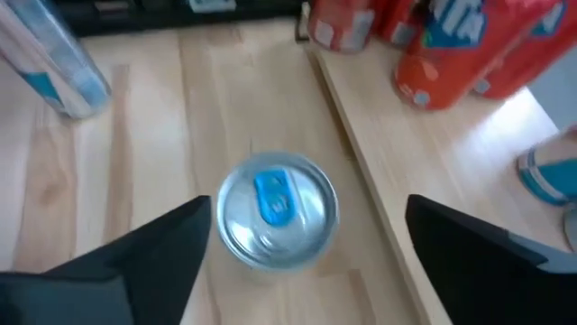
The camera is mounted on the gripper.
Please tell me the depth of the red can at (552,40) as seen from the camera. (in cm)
20.7 centimeters
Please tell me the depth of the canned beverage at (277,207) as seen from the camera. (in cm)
12.2 centimeters
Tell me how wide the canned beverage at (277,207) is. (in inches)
2.0 inches
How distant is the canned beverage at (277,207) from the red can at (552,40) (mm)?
236 millimeters
